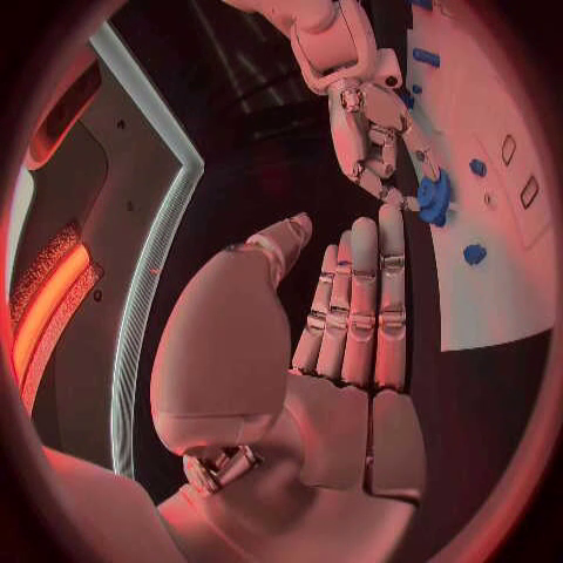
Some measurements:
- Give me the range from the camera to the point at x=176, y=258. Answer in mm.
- 966 mm
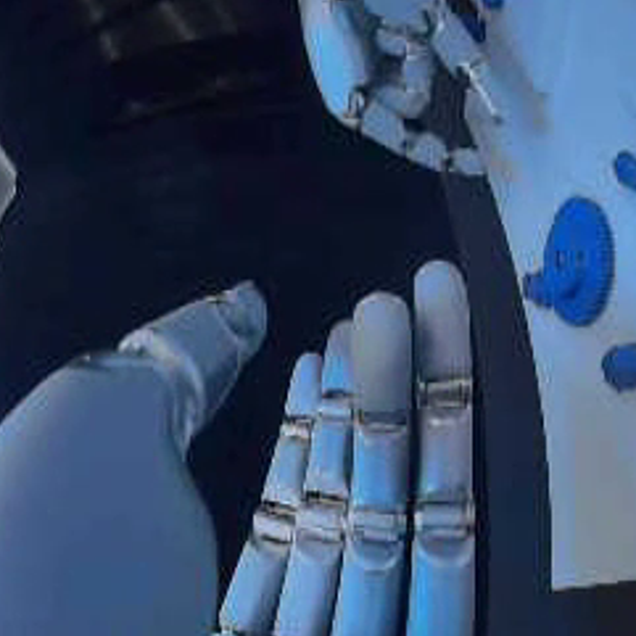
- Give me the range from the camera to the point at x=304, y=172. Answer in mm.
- 965 mm
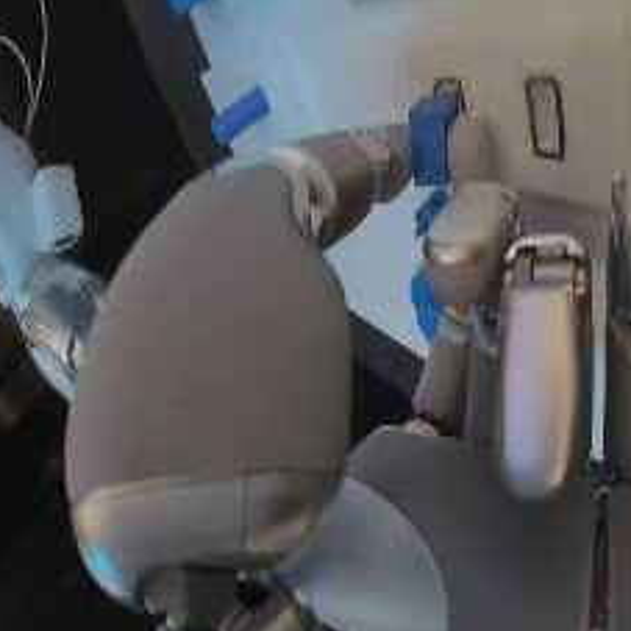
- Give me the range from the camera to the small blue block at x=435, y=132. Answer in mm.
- 116 mm
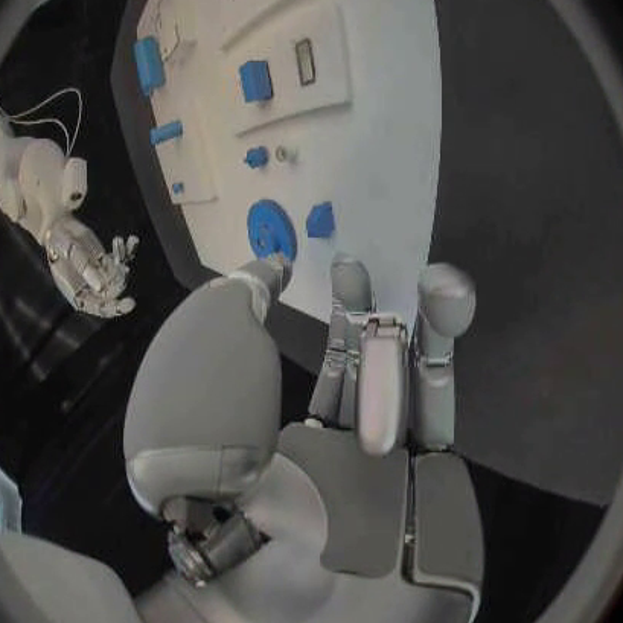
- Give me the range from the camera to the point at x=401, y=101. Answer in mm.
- 83 mm
